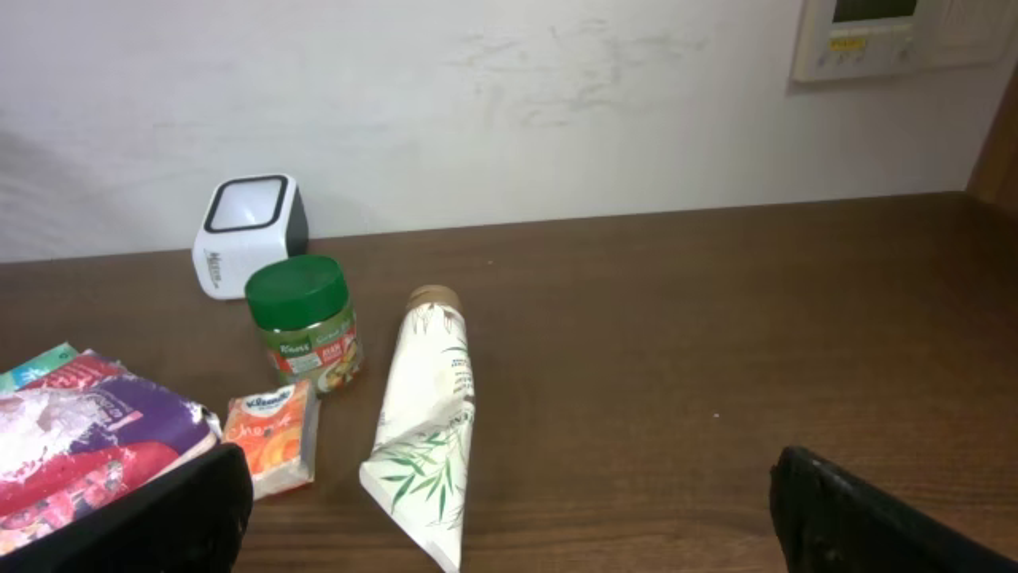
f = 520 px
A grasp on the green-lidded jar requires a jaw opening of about 6.0 centimeters.
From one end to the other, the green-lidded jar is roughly 9.9 centimeters.
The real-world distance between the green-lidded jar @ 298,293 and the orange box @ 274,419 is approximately 8.1 centimeters.
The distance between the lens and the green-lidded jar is 34.0 centimeters.
